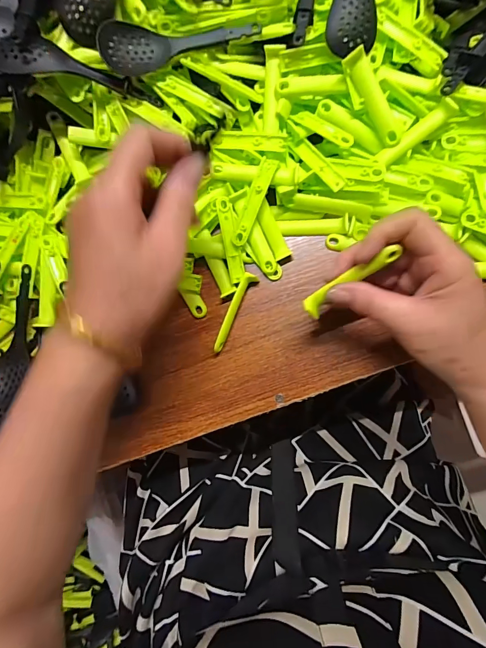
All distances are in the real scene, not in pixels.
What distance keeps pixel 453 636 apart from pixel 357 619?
0.047m

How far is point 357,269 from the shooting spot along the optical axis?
0.834 ft

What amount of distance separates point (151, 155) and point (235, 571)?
1.105ft

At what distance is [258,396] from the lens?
1.057ft

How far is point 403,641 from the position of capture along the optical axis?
187mm

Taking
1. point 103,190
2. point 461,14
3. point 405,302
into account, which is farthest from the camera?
point 461,14

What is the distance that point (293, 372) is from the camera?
31.7cm

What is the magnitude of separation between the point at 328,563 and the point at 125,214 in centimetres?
30.9

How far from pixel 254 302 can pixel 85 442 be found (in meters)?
0.177

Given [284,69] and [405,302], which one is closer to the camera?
[405,302]

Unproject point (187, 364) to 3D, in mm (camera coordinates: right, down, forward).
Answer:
(-51, 38, 332)

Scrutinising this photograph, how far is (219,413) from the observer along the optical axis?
32.4 centimetres

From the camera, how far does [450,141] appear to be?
0.295 meters

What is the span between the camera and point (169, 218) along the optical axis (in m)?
0.214

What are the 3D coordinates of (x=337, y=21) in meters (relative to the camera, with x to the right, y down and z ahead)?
(0.073, -0.234, 0.275)

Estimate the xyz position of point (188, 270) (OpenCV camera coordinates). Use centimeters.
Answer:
(-5.1, -5.0, 33.2)

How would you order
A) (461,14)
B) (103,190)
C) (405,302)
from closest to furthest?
(103,190), (405,302), (461,14)

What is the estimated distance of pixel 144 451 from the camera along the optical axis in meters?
0.328

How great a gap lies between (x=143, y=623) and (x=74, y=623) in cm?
50.9

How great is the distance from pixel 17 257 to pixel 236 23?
27.9cm

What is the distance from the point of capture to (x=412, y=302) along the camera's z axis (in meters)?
0.243

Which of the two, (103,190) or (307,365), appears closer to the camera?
(103,190)

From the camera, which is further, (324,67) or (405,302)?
(324,67)
